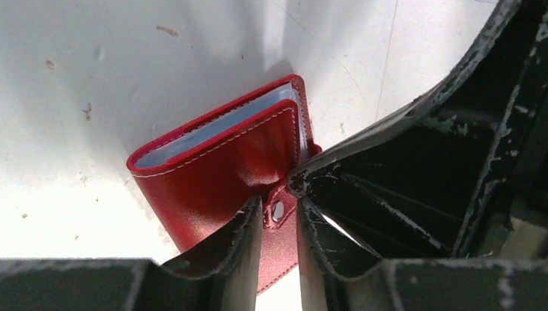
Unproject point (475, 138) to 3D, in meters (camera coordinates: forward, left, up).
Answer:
(0.081, -0.052, 0.004)

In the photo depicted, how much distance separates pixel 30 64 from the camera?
3.65 inches

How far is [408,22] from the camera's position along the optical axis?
178 millimetres

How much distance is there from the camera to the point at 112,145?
0.12 m

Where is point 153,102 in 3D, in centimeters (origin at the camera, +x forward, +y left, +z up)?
(11.8, 4.4, 1.9)

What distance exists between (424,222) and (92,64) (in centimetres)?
11.8

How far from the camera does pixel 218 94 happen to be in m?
0.13

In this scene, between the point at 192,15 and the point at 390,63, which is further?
the point at 390,63

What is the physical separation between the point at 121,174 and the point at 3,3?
2.42 inches

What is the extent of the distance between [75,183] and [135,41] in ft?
0.18

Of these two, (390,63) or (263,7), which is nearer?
(263,7)

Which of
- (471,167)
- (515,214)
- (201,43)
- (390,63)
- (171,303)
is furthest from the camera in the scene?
(390,63)

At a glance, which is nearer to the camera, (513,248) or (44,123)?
(513,248)

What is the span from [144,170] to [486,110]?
0.11 m

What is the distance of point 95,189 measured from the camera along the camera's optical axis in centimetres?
12.0

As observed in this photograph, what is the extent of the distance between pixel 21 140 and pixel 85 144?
0.02 meters

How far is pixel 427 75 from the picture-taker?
0.21 m

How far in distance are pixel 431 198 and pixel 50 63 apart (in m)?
0.12

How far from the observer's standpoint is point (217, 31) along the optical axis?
0.12 m

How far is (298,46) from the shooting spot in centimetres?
14.3

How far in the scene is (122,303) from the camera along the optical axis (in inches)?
1.24

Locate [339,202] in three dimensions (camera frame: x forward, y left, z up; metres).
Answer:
(0.135, -0.028, -0.020)

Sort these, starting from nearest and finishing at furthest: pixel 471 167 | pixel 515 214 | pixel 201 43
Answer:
pixel 515 214 < pixel 471 167 < pixel 201 43
